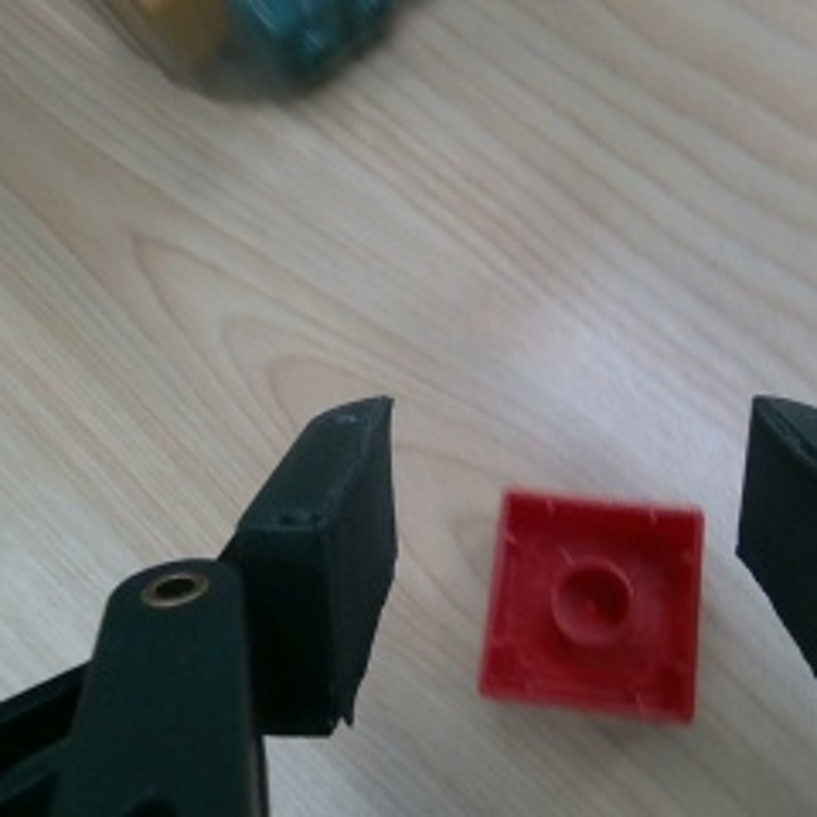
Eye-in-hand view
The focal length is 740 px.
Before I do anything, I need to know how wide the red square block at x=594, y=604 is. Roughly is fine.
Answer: 32 mm.
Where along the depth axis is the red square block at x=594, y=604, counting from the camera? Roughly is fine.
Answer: 120 mm.
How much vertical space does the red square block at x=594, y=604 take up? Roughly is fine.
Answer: 20 mm.
